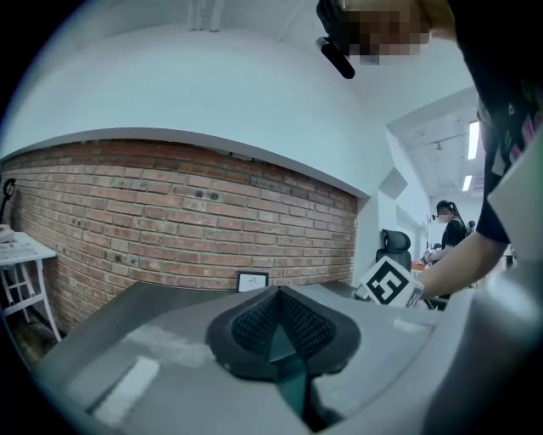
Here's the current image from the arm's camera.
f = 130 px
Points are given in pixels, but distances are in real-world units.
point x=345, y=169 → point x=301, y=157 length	356 mm
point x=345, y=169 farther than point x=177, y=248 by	259 mm
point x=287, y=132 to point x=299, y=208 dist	418 mm
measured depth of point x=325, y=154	671 mm
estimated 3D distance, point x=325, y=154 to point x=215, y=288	919 mm
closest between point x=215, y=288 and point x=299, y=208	Point x=215, y=288
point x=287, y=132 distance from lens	577 mm
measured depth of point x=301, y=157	602 mm
